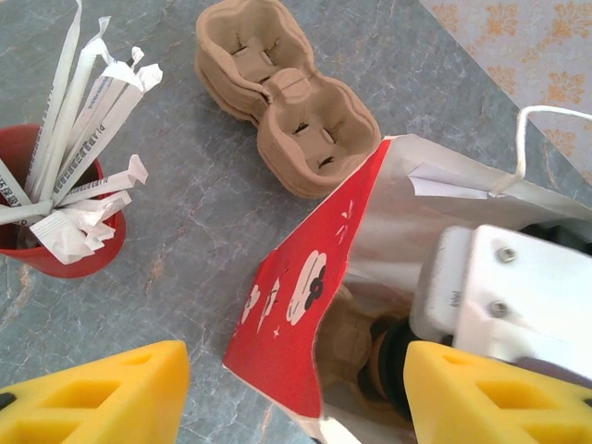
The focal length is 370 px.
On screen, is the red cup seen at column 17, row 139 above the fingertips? yes
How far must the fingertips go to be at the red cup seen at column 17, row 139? ~10.8in
